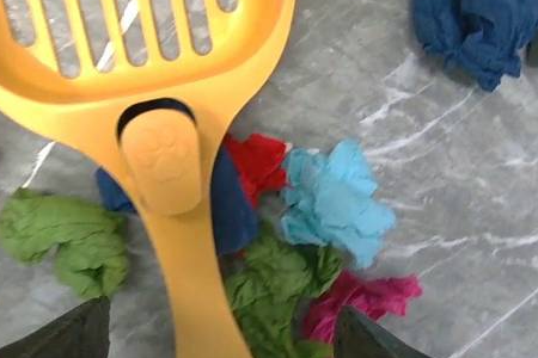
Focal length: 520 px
<question>Am I, at my fingertips, closer than 2.7 cm to the orange slotted scoop? Write 1 for yes and 0 for no.</question>
<answer>0</answer>
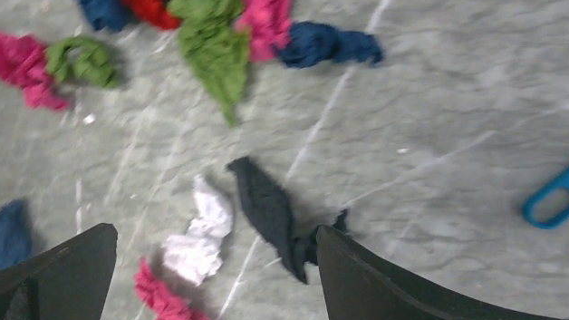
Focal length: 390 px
<question>Am I, at my fingertips, closer than 5 cm to the white wad? Write 1 for yes and 0 for no.</question>
<answer>0</answer>
